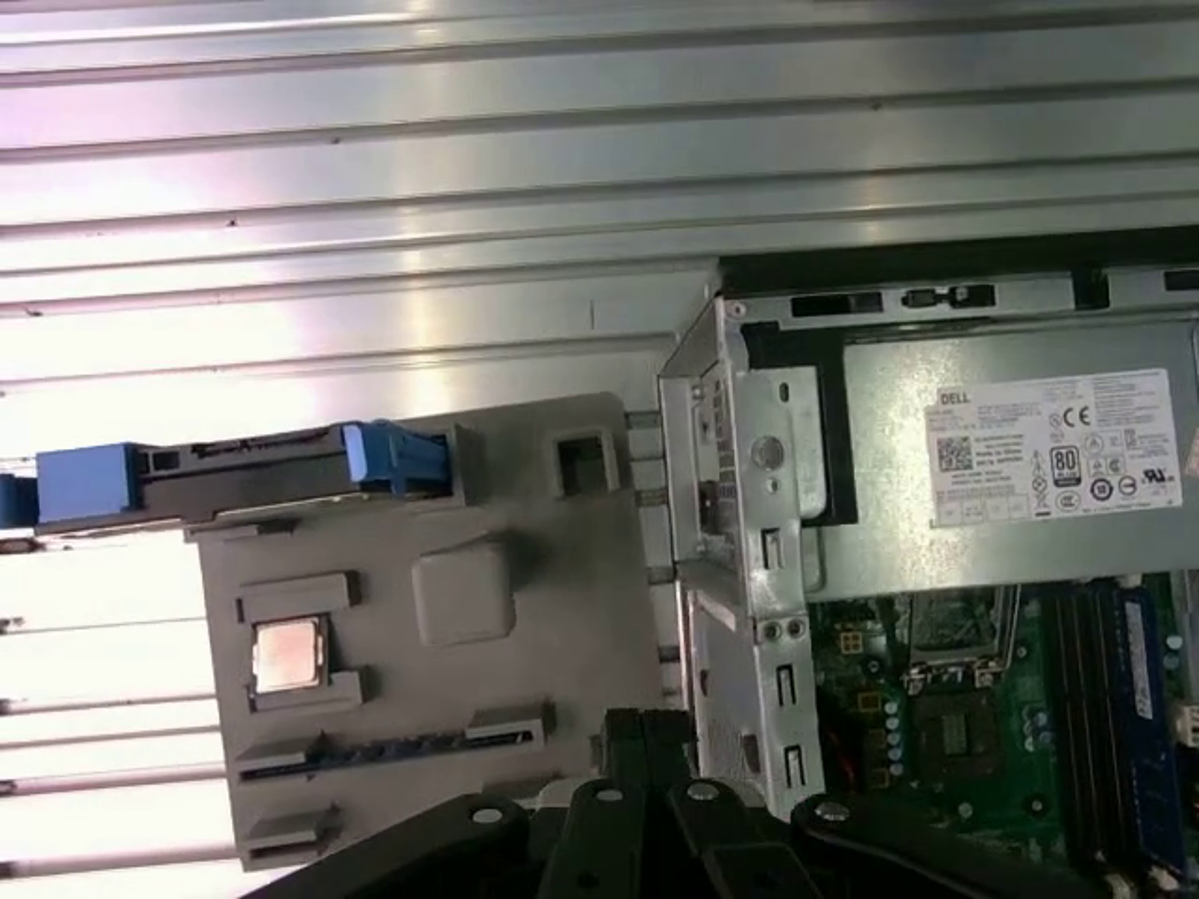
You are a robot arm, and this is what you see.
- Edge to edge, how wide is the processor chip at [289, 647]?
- approximately 34 mm
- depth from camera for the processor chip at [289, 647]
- approximately 356 mm
